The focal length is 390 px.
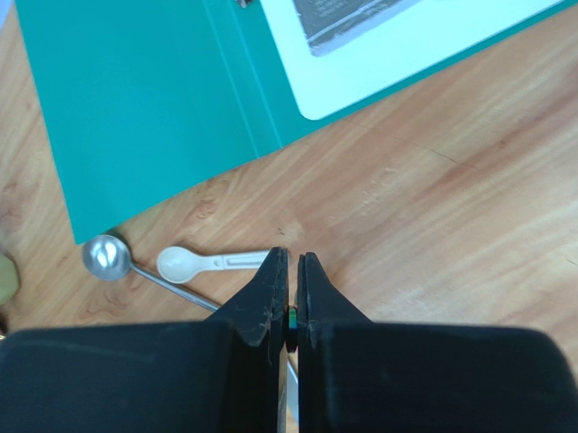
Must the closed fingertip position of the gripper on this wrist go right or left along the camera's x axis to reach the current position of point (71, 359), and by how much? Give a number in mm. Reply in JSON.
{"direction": "left", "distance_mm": 22}

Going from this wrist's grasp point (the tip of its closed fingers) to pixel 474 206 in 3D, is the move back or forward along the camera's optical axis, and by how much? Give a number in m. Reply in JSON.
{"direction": "forward", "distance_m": 0.086}

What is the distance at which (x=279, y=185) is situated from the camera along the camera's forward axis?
0.302 m

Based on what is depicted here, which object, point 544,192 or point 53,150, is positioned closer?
point 544,192

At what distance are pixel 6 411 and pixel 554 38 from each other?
0.266 m

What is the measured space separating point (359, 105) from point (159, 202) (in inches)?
8.29

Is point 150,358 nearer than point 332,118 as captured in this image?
Yes

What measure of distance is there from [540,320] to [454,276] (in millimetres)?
53

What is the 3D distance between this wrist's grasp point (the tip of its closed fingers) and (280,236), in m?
0.158

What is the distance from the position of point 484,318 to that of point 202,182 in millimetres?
241

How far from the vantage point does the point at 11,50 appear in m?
0.456

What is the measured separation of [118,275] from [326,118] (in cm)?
26.4

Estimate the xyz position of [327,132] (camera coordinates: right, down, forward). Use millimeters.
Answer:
(28, -60, 277)

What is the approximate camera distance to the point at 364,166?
10.51 inches

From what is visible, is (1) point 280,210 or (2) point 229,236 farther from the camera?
(2) point 229,236

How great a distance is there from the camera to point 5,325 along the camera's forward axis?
1.785ft

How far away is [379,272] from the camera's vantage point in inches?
10.66

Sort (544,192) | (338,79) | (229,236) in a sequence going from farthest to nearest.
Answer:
(229,236), (338,79), (544,192)

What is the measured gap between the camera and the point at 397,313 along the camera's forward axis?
0.268 m

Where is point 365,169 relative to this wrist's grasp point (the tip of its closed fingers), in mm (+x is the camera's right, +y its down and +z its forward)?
(50, -49, 117)

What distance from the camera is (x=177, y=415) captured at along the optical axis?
0.099 ft

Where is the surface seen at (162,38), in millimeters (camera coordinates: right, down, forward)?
(-107, -152, 331)

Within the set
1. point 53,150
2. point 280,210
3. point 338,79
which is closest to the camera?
point 338,79

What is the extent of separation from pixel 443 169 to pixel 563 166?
0.064 metres

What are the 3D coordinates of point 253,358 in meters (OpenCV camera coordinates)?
(-0.004, 0.016, 0.044)

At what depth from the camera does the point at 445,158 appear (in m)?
0.240

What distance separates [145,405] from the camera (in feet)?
0.101
